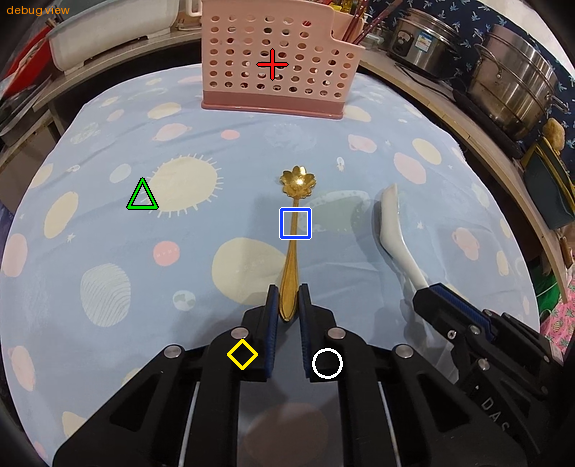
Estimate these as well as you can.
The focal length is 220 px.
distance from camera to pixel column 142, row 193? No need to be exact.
Approximately 15 centimeters.
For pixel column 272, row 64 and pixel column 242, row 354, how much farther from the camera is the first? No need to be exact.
Pixel column 272, row 64 is farther by 12 centimeters.
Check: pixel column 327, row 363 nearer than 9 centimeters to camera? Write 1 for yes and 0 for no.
1
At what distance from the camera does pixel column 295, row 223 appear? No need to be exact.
Roughly 16 centimeters from the viewpoint.
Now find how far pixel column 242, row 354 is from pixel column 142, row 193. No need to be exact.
It comes to 15 centimeters.
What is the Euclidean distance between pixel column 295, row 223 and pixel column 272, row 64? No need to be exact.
Straight line: 18 centimeters.
